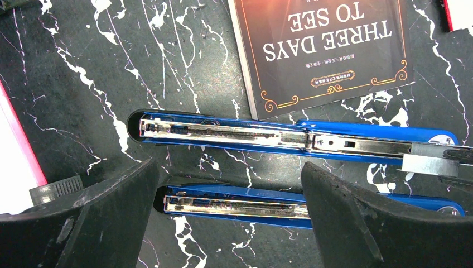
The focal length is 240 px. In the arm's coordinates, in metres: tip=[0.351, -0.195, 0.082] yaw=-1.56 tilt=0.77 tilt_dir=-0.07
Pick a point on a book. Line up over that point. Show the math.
Book: pixel (324, 52)
Spot straight below the gripper: (224, 148)
Gap right in the image ≈ 0.082 m
Gap up in the image ≈ 0.080 m
Image right, in the arm's axes = (cos(yaw), sin(yaw)) = (cos(-1.56), sin(-1.56)) = (0.011, -1.000)
Image up, in the arm's axes = (-sin(yaw), cos(yaw)) = (1.000, 0.011)
Move = gap right × image right + gap up × image up = 0.082 × (0.011, -1.000) + 0.080 × (1.000, 0.011) = (0.081, -0.081) m
Target = tip + move = (0.351, -0.195) + (0.081, -0.081) = (0.432, -0.276) m
Distance to move = √(0.081² + (-0.081)²) = 0.115 m
Lined up to begin with (within 0.02 m)? 0.115 ≥ 0.02, so no
